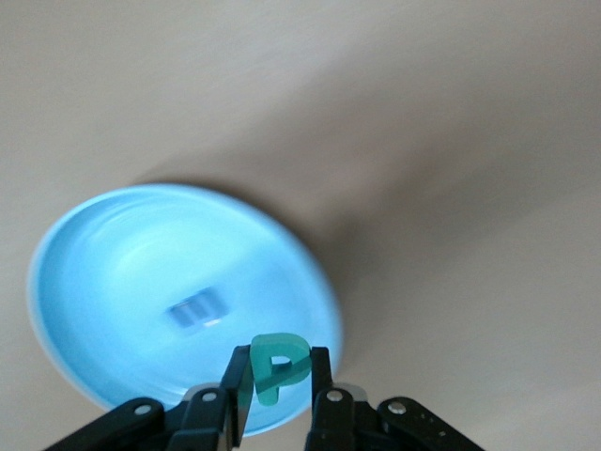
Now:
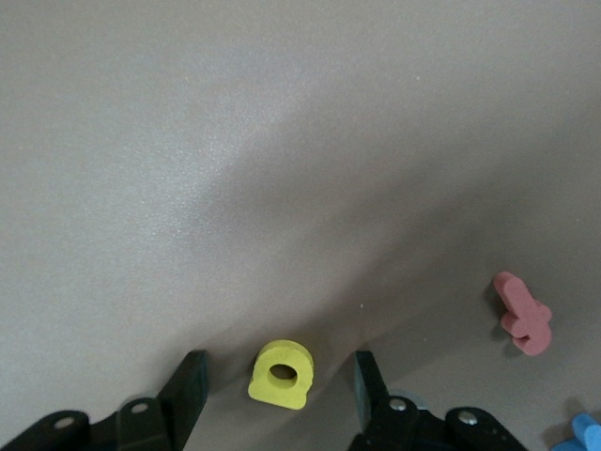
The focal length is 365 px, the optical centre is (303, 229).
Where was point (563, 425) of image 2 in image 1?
out of view
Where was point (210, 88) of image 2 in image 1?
out of view
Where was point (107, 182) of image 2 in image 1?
out of view
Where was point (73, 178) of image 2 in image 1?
out of view
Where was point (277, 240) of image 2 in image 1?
out of view
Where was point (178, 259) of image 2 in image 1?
out of view
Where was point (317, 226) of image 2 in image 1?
out of view
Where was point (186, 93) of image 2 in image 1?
out of view
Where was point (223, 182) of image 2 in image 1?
out of view
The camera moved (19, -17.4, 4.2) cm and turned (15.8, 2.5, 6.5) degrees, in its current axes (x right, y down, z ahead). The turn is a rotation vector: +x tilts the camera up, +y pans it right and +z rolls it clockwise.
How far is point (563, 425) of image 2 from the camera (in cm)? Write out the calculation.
In image 1: out of view, so can't triangulate
Depth by eye ≈ 15.4 cm
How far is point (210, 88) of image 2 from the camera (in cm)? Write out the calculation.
In image 1: out of view, so can't triangulate
Depth by eye ≈ 13.6 cm
